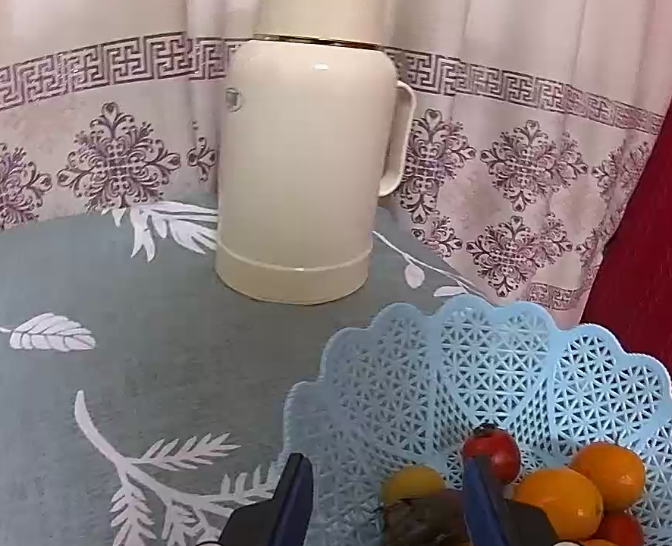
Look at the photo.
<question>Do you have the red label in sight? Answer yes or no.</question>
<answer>No</answer>
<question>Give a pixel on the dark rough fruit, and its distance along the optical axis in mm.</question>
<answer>column 416, row 537, 139 mm</answer>
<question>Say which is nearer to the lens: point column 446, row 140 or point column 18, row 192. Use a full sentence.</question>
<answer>From the camera's viewpoint, the closer of point column 446, row 140 and point column 18, row 192 is point column 18, row 192.</answer>
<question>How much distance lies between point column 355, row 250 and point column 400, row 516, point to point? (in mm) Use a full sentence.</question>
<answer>Measured point to point, point column 355, row 250 and point column 400, row 516 are 225 mm apart.</answer>
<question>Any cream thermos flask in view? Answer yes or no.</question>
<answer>Yes</answer>
